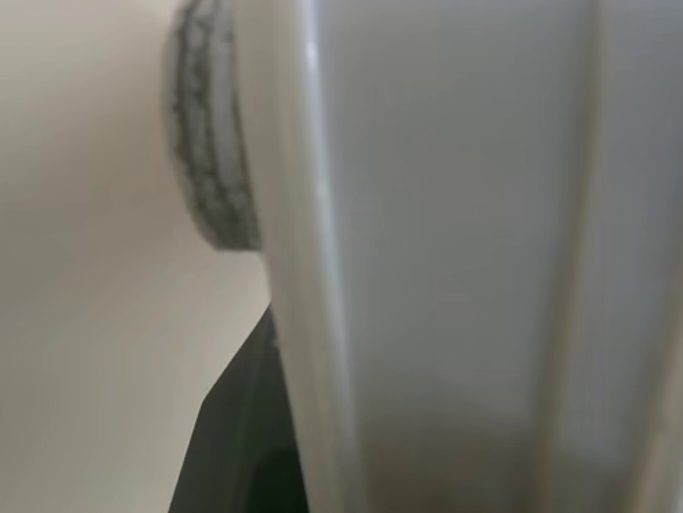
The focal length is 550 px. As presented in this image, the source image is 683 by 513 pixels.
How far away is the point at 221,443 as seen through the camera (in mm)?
61

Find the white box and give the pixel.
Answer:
[500, 242]

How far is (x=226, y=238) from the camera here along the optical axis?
0.201 ft

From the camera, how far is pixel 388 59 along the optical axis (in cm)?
5.0

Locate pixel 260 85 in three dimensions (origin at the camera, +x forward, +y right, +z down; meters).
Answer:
(0.051, -0.008, -0.016)

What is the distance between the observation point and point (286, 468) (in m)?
0.058

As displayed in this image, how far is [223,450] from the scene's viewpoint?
60mm

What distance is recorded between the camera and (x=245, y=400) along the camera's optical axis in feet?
0.211

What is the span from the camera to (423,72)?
51 millimetres

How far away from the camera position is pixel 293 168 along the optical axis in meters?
0.052
